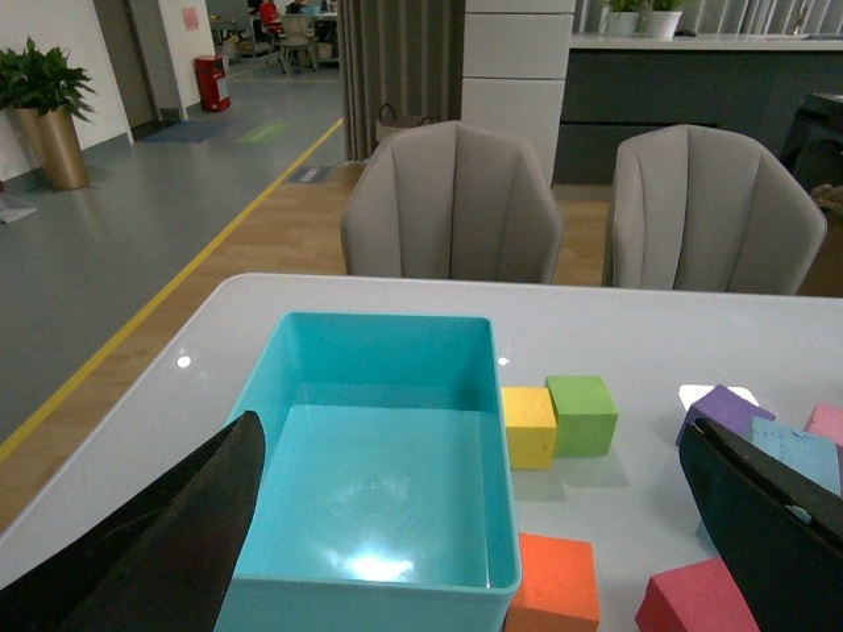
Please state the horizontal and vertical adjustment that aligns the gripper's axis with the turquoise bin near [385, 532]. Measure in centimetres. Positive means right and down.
-4.1, 33.7
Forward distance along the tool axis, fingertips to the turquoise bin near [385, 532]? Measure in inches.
9.6
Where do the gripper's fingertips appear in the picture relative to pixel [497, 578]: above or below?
above
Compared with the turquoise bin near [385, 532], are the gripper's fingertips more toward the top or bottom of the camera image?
top
